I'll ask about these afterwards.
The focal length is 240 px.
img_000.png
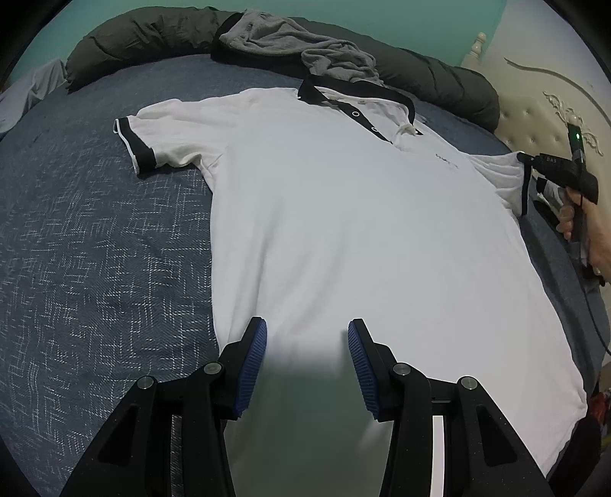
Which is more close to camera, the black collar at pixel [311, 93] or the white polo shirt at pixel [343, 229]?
Between the black collar at pixel [311, 93] and the white polo shirt at pixel [343, 229], the one that comes first in depth is the white polo shirt.
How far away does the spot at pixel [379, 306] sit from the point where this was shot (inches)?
The camera sees the spot at pixel [379, 306] at a depth of 5.7 inches.
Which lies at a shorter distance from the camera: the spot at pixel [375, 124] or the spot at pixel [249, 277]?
Between the spot at pixel [249, 277] and the spot at pixel [375, 124], the nearer to the camera turns out to be the spot at pixel [249, 277].
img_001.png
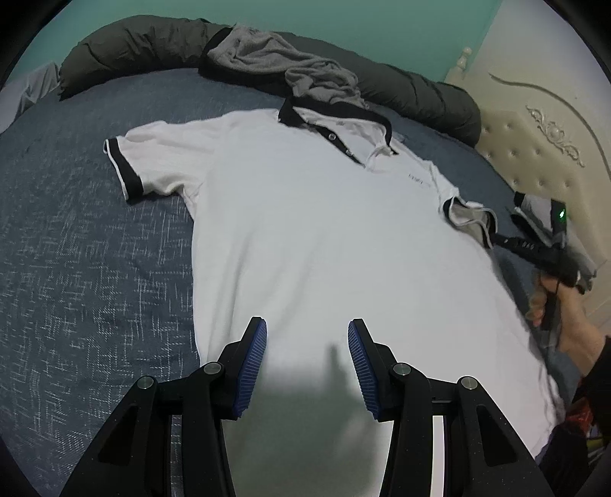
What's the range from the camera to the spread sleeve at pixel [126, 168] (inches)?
The distance from the camera to the spread sleeve at pixel [126, 168] is 7.0 inches.
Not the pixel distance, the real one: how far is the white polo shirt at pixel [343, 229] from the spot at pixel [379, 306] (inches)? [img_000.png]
The distance separating the white polo shirt at pixel [343, 229] and the spot at pixel [379, 306] is roughly 2.5 inches.
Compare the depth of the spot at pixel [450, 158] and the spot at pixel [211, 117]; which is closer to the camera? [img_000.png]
Between the spot at pixel [450, 158] and the spot at pixel [211, 117], the one closer to the camera is the spot at pixel [211, 117].
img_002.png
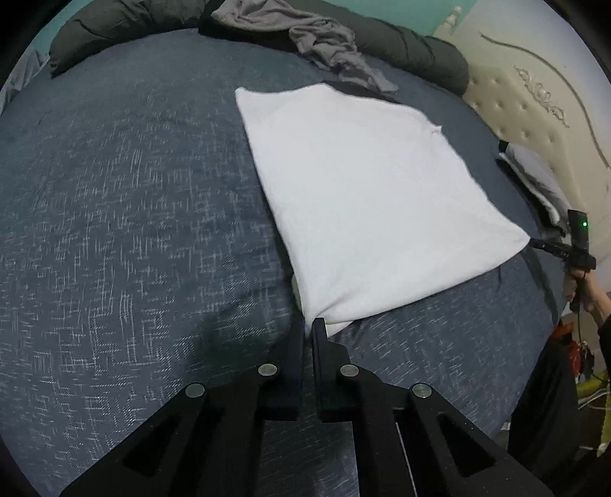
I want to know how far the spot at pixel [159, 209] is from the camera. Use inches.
The depth of the spot at pixel [159, 209] is 7.2 inches.
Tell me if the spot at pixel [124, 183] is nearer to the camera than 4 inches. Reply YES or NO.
NO.
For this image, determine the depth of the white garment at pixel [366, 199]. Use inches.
Along the camera's viewing axis, the white garment at pixel [366, 199] is 9.3 inches out.
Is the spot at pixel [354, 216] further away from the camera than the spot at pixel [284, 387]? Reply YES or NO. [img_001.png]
YES.
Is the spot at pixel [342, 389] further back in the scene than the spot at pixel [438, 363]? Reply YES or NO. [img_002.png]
NO.
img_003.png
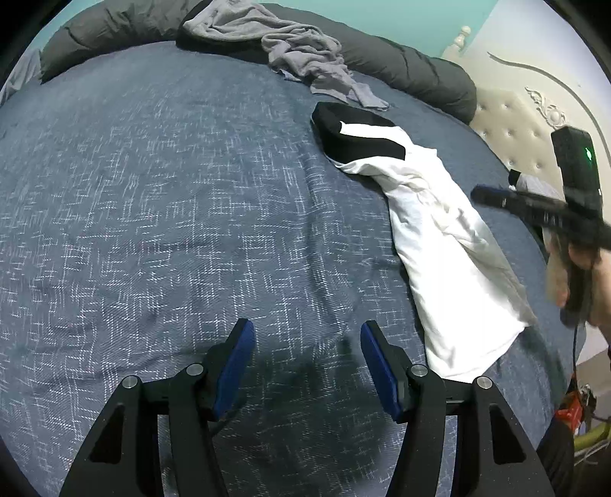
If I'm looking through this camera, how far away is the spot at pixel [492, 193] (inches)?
Looking through the camera, the spot at pixel [492, 193] is about 5.5 inches away.
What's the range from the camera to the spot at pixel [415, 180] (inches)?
The depth of the spot at pixel [415, 180] is 8.0 inches.
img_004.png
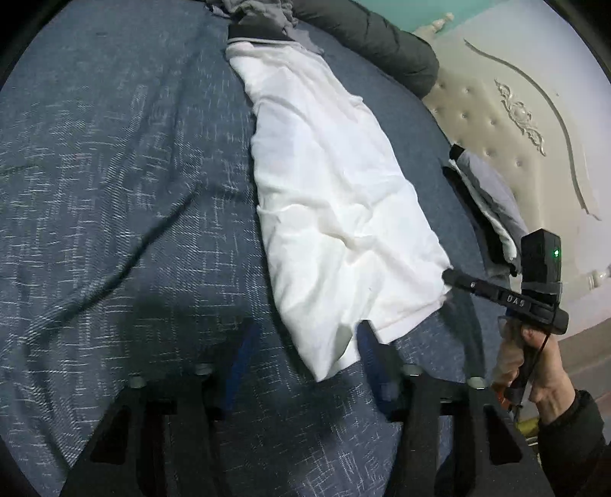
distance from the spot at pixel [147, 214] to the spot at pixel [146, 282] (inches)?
Going straight from the spot at pixel [147, 214] to the spot at pixel [146, 282] covers 1.4 inches.
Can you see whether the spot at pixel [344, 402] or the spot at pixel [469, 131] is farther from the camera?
From the camera's viewpoint, the farther of the spot at pixel [344, 402] and the spot at pixel [469, 131] is the spot at pixel [469, 131].
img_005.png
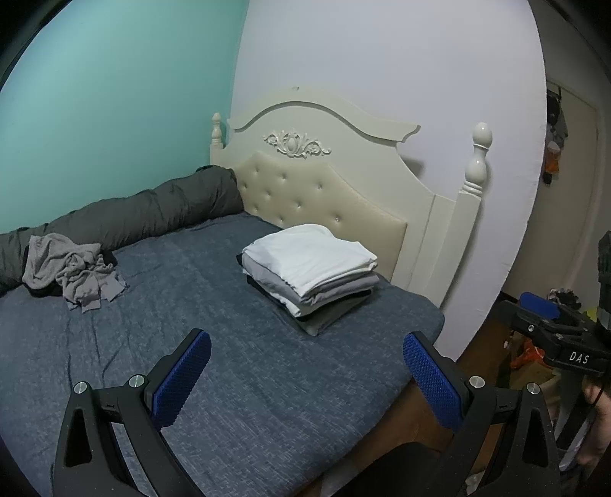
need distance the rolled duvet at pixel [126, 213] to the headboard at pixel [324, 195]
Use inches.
A straight line from the rolled duvet at pixel [126, 213] to the headboard at pixel [324, 195] would be 34.8 inches long.
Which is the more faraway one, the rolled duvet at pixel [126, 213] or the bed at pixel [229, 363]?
Between the rolled duvet at pixel [126, 213] and the bed at pixel [229, 363], the more distant from the lens is the rolled duvet.
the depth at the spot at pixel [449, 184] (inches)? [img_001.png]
The camera sees the spot at pixel [449, 184] at a depth of 15.7 inches.
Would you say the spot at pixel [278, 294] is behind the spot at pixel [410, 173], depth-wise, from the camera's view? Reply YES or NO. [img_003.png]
NO.
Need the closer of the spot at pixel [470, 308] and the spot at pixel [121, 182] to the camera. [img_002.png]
Of the spot at pixel [121, 182] and the spot at pixel [470, 308], the one nearer the lens is the spot at pixel [121, 182].
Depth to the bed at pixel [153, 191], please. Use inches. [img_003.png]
The bed at pixel [153, 191] appears at a camera distance of 5.7 inches.
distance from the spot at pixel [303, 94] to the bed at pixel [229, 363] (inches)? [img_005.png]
A string stretched from the spot at pixel [303, 94] to the bed at pixel [229, 363] would measure 36.4 inches.
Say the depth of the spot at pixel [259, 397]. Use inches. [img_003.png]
Looking through the camera, the spot at pixel [259, 397] is about 3.9 inches away.
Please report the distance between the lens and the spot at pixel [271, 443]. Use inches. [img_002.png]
The photo places the spot at pixel [271, 443] at a depth of 5.2 inches.
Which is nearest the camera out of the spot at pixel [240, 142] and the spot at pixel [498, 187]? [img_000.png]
The nearer to the camera, of the spot at pixel [240, 142] and the spot at pixel [498, 187], is the spot at pixel [240, 142].
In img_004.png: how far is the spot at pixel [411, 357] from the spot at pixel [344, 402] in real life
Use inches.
Straight-line distance, the spot at pixel [344, 402] to the spot at pixel [411, 357]: 3.7 inches.
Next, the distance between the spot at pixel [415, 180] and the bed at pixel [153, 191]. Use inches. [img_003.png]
In the real scene, the spot at pixel [415, 180] and the bed at pixel [153, 191] are separated by 9.3 inches, point to point.
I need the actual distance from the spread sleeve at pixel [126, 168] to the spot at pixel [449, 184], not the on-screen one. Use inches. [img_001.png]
The real-world distance between the spread sleeve at pixel [126, 168] and the spot at pixel [449, 184] is approximately 20.8 inches.
